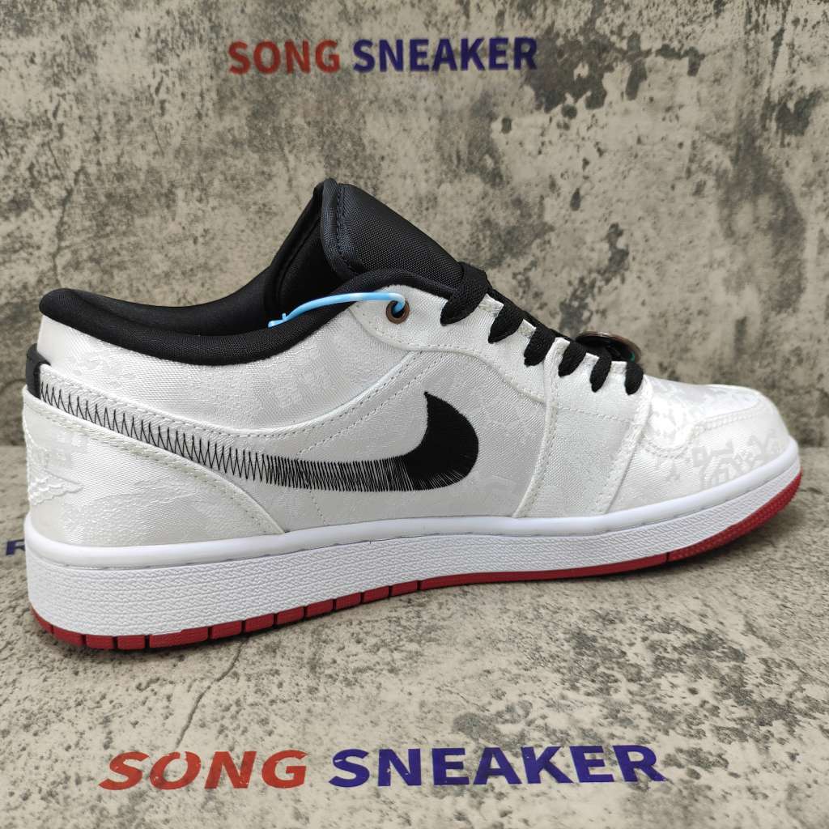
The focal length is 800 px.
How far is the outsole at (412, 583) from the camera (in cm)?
29.6
